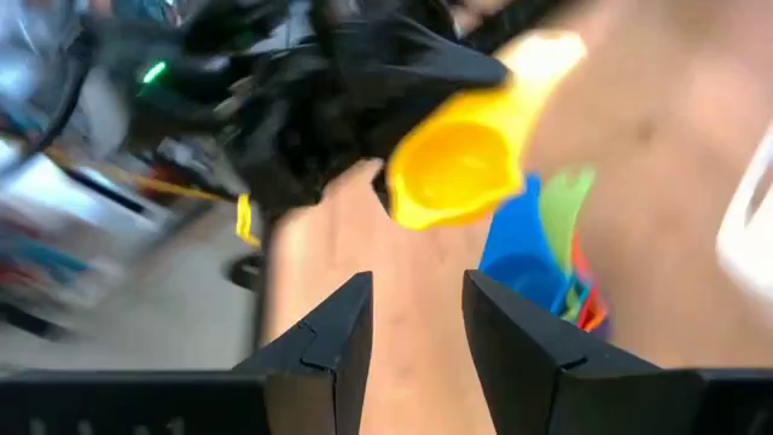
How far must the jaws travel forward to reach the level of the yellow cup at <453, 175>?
Along the tool axis, the yellow cup at <453, 175> sits beyond the tool tip by 6.7cm.

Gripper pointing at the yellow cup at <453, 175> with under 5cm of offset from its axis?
Yes

